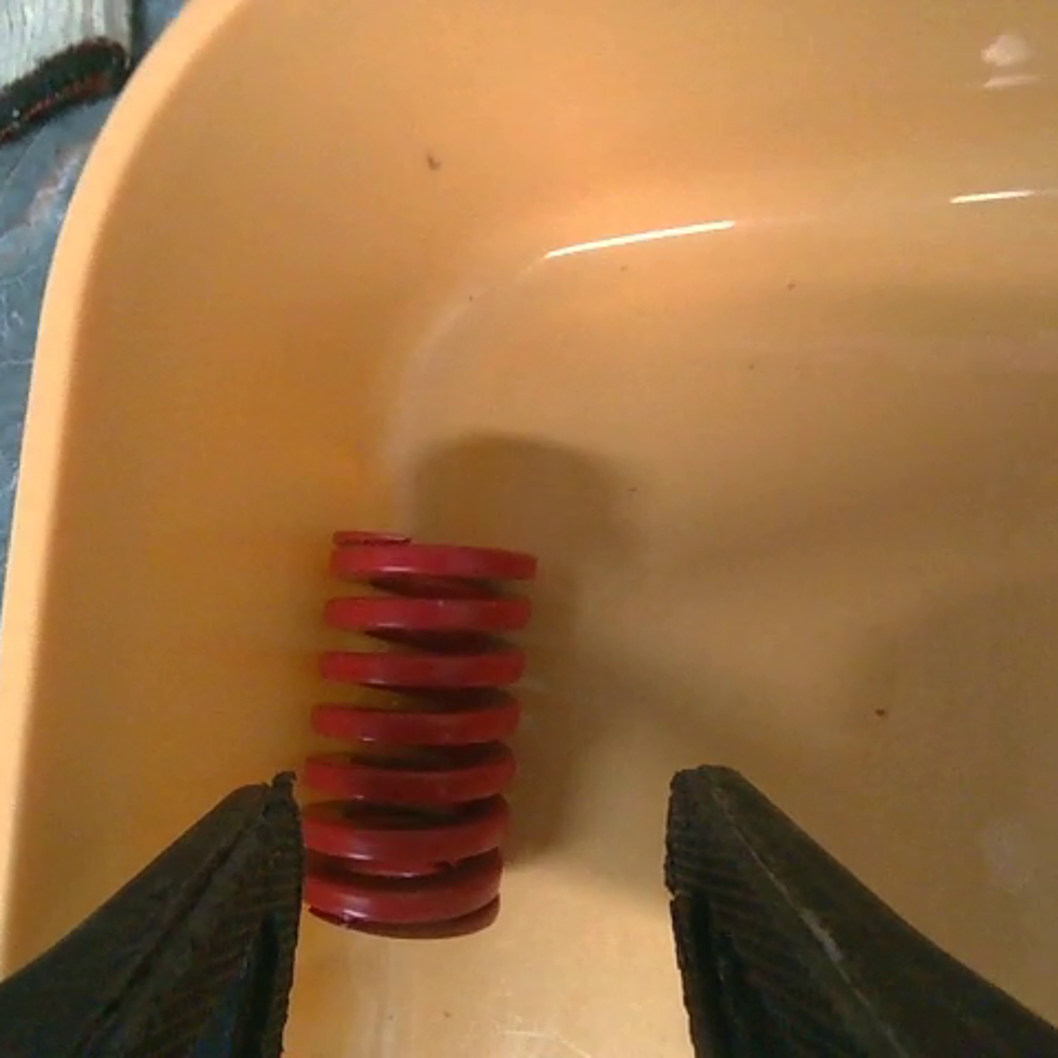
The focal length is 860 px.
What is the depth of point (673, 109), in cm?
10.6
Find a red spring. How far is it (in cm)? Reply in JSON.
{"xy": [404, 843], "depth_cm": 10.6}
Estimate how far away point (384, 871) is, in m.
0.108
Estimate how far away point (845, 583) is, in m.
0.117
